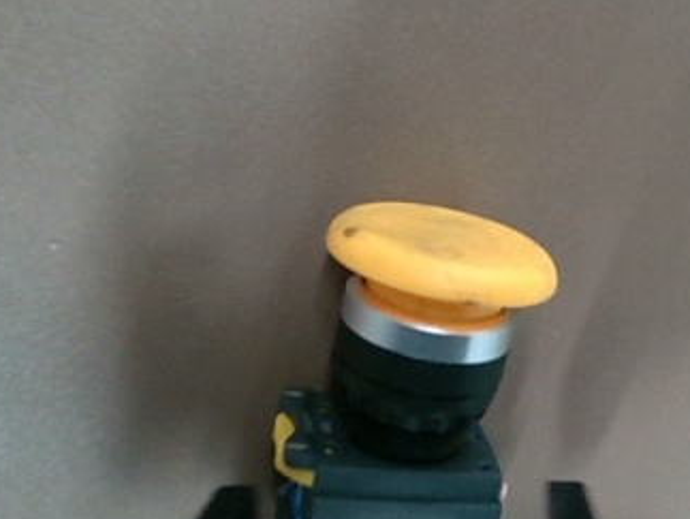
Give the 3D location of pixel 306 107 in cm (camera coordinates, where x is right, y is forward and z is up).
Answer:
(-0.6, 14.6, 2.7)

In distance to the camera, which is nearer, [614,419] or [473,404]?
[473,404]

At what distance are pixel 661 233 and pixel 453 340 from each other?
0.061m

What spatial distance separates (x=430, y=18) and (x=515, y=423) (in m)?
0.082

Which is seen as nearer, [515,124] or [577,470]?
[515,124]

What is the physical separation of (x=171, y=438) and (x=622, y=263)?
92mm

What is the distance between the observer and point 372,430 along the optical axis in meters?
0.135

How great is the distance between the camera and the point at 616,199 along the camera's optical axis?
0.157 metres

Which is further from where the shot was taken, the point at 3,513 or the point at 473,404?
the point at 3,513

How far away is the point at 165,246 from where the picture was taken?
150 millimetres

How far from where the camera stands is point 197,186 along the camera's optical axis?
14.7cm

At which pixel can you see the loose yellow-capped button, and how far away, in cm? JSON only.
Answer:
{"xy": [409, 417], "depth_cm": 13.1}

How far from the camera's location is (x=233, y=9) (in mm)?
140

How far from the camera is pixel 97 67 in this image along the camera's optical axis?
14.1cm

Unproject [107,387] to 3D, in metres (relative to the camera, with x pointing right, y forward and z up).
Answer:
(-0.041, 0.155, -0.022)

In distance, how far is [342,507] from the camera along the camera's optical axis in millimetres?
134

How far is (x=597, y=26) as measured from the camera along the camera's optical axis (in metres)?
0.148

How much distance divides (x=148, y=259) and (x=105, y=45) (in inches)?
1.45
